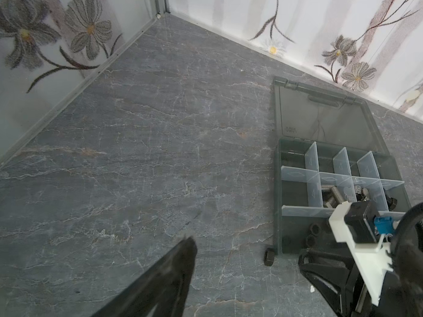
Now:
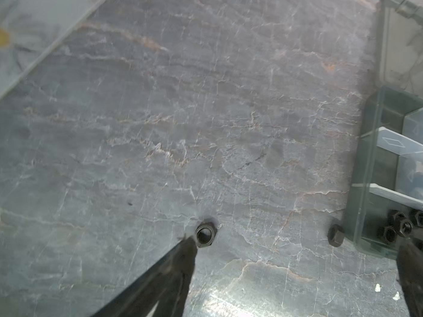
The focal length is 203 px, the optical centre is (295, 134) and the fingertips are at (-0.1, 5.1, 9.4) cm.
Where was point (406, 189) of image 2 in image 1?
[313, 204]
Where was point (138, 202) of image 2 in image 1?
[85, 287]
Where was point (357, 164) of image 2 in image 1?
[275, 197]
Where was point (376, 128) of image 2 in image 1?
[279, 168]
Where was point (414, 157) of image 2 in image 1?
[314, 180]
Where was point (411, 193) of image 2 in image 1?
[314, 205]
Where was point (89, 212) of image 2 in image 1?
[33, 313]
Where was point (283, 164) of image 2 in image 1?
[218, 215]
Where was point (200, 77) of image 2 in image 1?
[137, 167]
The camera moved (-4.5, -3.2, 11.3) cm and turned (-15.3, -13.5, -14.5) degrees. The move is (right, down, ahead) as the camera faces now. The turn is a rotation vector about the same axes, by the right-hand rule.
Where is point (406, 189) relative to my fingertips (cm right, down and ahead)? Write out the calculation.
Same point in image 1: (313, 204)
Lens distortion: small
Without the rotation = (313, 204) rotated by (15.3, 13.5, 14.5) degrees = (349, 157)
Shift in x = 349 - 406 = -57 px
Pixels from centre = 349 - 295 = 54 px
Depth = (focal length · move right - pixels from centre · move ahead) / shift = (203 · (-4.5) - 54 · 11.3) / (-57) = (-913.5 - 610.2) / (-57) = -1523.7 / (-57) = 26.7 cm
Right of the camera ≈ 14.6 cm
Down from the camera ≈ 6.8 cm
Offset = (right, down, depth) - fingertips = (14.6, 6.8, 26.7) - (-0.1, 5.1, 9.4) = (14.7, 1.7, 17.3) cm
Is that point where the fingertips would close? no
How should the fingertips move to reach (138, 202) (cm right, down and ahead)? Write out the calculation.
Same point in image 1: (85, 287)
Lens distortion: small, but non-square pixels can throw off triangulation
Estimated depth ≈ 21.4 cm
Right of the camera ≈ -16.7 cm
Down from the camera ≈ 6.7 cm
Offset = (right, down, depth) - fingertips = (-16.7, 6.7, 21.4) - (-0.1, 5.1, 9.4) = (-16.6, 1.6, 12.0) cm
Is that point where the fingertips would close? no
